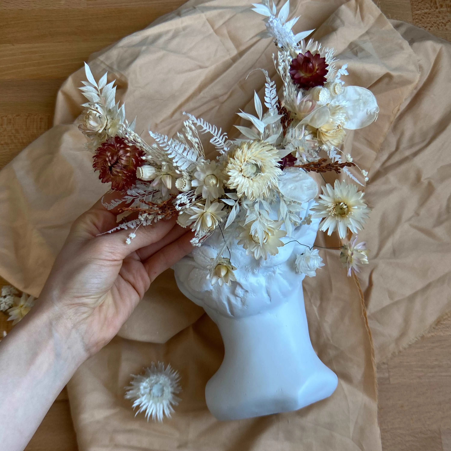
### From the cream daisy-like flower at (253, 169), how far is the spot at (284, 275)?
approx 14.1 centimeters

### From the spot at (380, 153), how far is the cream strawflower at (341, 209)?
approx 24.6 centimeters

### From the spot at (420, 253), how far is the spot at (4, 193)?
approx 44.5 centimeters

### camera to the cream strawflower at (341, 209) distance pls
46.6 centimeters or so.

